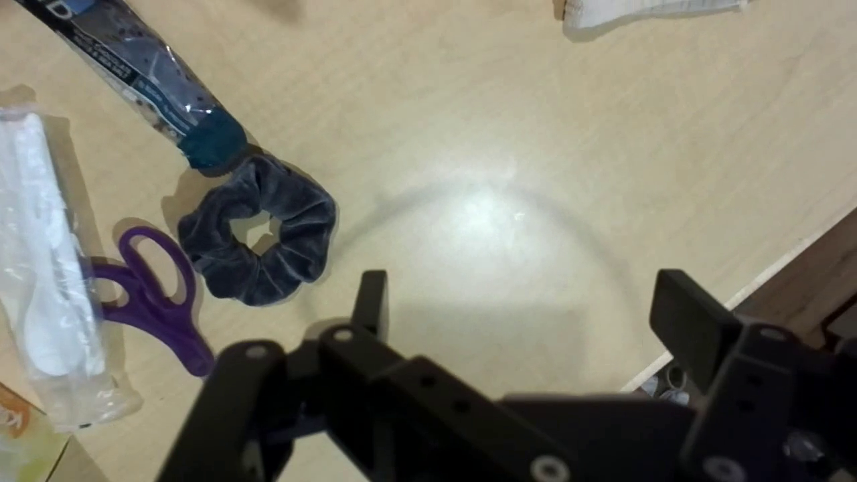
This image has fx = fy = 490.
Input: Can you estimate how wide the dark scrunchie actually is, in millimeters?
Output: 100 mm
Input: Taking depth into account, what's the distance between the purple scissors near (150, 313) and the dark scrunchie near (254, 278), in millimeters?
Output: 74 mm
